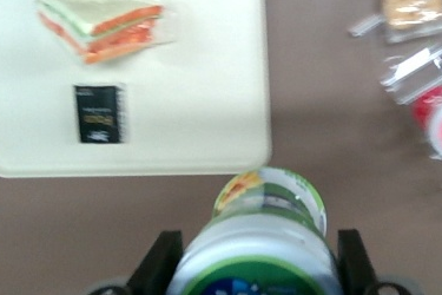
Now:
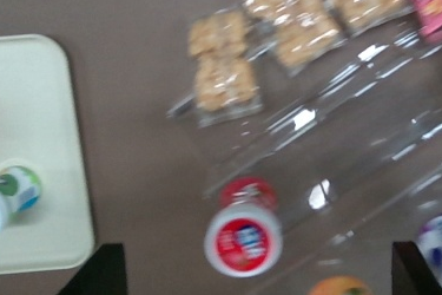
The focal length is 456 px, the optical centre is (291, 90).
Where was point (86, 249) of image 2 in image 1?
[261, 157]
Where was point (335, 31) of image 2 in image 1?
out of view
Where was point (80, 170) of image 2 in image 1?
[262, 84]
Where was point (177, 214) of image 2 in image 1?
[345, 129]
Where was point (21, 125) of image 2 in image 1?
[214, 41]
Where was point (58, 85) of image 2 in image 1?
[250, 5]
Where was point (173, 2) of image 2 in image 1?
out of view
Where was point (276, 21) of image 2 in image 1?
out of view
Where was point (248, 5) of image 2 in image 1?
out of view
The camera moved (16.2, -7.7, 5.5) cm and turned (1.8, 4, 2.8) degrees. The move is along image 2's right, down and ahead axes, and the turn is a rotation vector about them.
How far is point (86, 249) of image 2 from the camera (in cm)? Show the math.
Match in image 1: (261, 157)
Lens distortion: small
Corrected for the turn = (261, 157) rotated by (-1.8, -4, -2.8) degrees = (232, 174)
Disparity in x = 232 - 86 = 146 px
Pixels from centre = 232 - 291 = -59 px
Depth = (focal length · move right - pixels from centre · move ahead) / disparity = (456 · 16.2 - (-59) · 5.5) / 146 = (7387.2 - (-324.5)) / 146 = 7711.7 / 146 = 52.8 cm
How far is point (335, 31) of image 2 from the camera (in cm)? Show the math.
Match in image 1: out of view, so can't triangulate
Depth ≈ 44.1 cm
